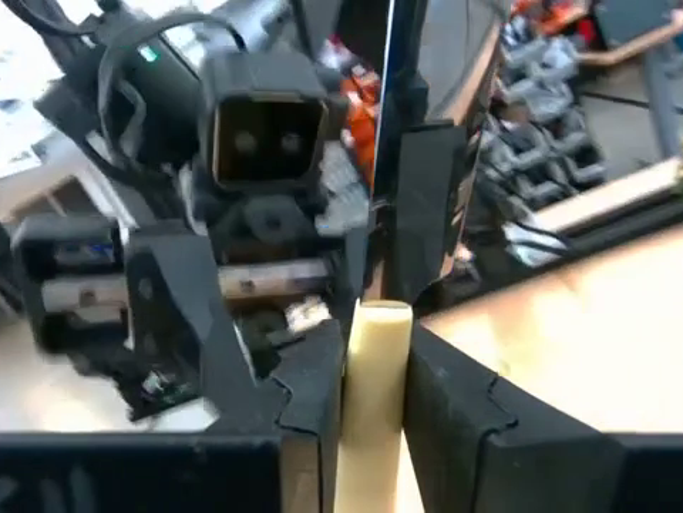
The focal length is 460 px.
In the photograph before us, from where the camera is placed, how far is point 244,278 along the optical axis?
0.192 meters

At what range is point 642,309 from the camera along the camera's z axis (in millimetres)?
468

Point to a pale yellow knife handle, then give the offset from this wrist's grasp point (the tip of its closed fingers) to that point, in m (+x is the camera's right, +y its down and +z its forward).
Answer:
(377, 355), offset (0.002, 0.000, -0.019)

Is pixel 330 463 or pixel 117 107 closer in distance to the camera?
pixel 330 463

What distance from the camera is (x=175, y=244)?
6.32 inches

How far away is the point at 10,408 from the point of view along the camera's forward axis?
3.533m

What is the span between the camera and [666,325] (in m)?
0.438

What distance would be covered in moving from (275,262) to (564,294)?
0.454 m

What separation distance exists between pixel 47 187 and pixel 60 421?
2.340 meters

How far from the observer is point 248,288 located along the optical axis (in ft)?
0.628

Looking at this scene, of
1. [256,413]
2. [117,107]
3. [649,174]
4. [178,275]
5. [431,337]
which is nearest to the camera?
[256,413]

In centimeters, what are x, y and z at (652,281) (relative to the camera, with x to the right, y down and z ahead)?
(32.7, 2.6, 49.9)

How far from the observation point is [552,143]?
206.9cm

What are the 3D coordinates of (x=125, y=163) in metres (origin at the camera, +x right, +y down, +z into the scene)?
(-0.110, -0.047, 0.229)

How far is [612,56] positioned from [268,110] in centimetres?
214.9

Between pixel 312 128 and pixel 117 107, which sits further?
pixel 117 107

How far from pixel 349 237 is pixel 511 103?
2.117 metres

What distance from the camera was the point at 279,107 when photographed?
0.582 feet
